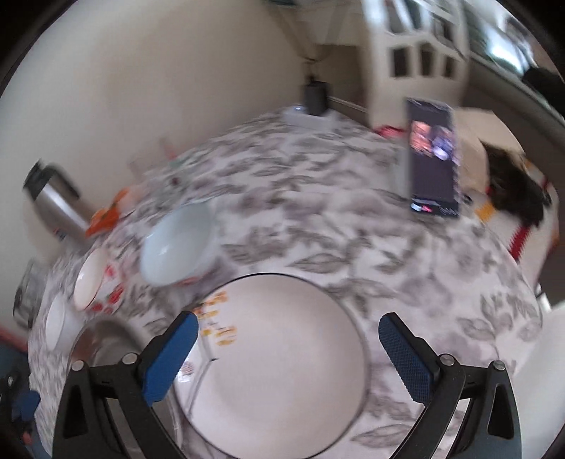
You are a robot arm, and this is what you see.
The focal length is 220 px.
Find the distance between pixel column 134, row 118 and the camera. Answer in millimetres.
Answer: 363 millimetres.
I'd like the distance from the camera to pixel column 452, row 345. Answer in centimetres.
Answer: 15.0 centimetres.
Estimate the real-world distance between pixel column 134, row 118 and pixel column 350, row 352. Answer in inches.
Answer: 24.8 inches.
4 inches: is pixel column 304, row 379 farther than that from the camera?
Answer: Yes.
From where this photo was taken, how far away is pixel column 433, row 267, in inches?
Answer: 7.8 inches.
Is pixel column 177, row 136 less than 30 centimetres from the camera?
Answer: No.
